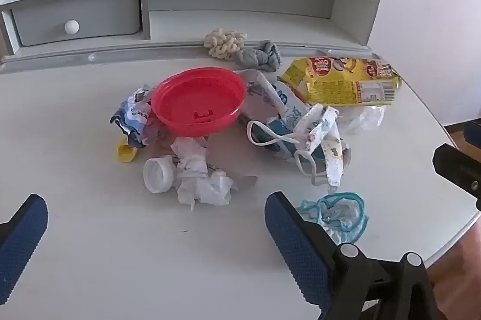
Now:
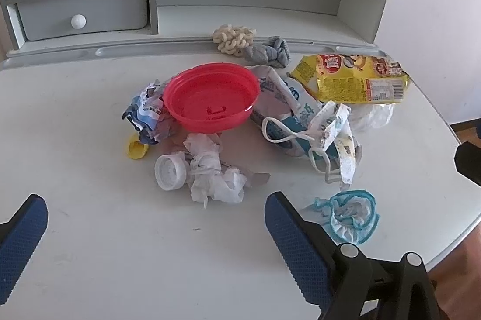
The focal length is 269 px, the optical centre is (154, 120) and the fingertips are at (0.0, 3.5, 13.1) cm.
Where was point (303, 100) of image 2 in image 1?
[291, 103]
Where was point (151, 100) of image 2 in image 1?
[139, 104]
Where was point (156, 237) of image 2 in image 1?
[145, 239]
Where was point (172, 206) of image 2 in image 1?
[161, 208]
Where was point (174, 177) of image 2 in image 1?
[161, 180]
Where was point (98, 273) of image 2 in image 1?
[90, 273]
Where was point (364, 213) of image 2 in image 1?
[353, 215]
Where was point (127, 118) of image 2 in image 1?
[115, 122]
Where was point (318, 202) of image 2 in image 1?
[306, 205]
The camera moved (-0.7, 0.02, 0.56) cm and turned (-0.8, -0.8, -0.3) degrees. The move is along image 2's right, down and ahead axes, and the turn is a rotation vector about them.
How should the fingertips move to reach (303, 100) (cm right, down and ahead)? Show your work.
In image 1: (291, 103)
Lens distortion: too large to triangulate
Estimated depth ≈ 22.6 cm
Right of the camera ≈ 14.1 cm
Down from the camera ≈ -1.9 cm
Offset = (right, down, depth) - fingertips = (14.1, -1.9, 22.6) - (0.0, 3.5, 13.1) = (14.1, -5.4, 9.5) cm
Is that point where the fingertips would close? no
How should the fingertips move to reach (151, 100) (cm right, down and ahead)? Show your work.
In image 1: (139, 104)
Lens distortion: small
Without the rotation = (139, 104) rotated by (0.8, 0.8, 0.3) degrees = (143, 100)
Parallax in x = 143 - 151 = -8 px, too small to triangulate
Estimated depth ≈ 23.7 cm
Right of the camera = (x - centre x) × depth / focal length = (151 - 154) × 23.7 / 269 = -0.3 cm
Down from the camera = (y - centre y) × depth / focal length = (100 - 120) × 23.7 / 269 = -1.8 cm
Offset = (right, down, depth) - fingertips = (-0.3, -1.8, 23.7) - (0.0, 3.5, 13.1) = (-0.3, -5.3, 10.6) cm
Is that point where the fingertips would close? no
